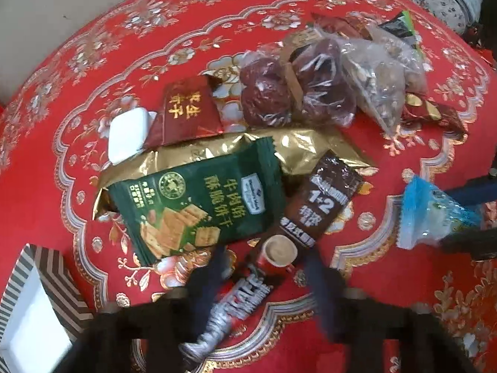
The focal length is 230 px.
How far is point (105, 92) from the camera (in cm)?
17.6
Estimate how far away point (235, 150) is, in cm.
11.9
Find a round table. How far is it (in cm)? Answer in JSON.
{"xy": [367, 319], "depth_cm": 6.4}
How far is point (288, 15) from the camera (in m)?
0.211
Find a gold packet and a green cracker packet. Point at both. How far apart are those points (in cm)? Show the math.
Gold packet: pixel (305, 146), depth ≈ 12.2 cm
Green cracker packet: pixel (201, 206), depth ≈ 11.3 cm
Offset in the image plane ≈ 6.3 cm
Depth offset = 12.2 - 11.3 = 0.9 cm
Total distance = sqrt(offset in the image plane^2 + depth offset^2) = sqrt(6.3^2 + 0.9^2) = 6.4 cm
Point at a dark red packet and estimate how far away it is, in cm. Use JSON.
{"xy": [188, 112], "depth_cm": 13.1}
